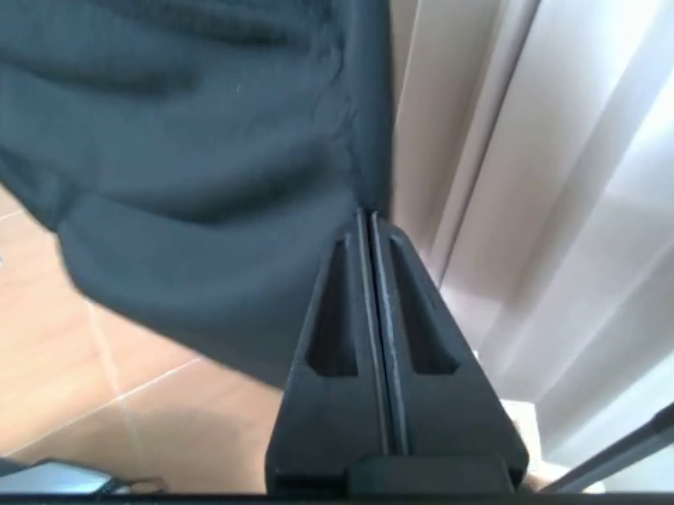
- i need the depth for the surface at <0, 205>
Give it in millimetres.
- That's 1395 mm.
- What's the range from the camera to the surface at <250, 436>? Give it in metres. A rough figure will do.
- The camera is 1.05 m from the surface at <250, 436>.
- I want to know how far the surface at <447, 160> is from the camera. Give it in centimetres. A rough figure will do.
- It's roughly 88 cm from the lens.
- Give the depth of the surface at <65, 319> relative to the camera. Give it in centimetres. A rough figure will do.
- The camera is 117 cm from the surface at <65, 319>.
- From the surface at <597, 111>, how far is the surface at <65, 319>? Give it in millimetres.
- Somewhere around 1265 mm.
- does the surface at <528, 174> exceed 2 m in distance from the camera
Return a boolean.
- false
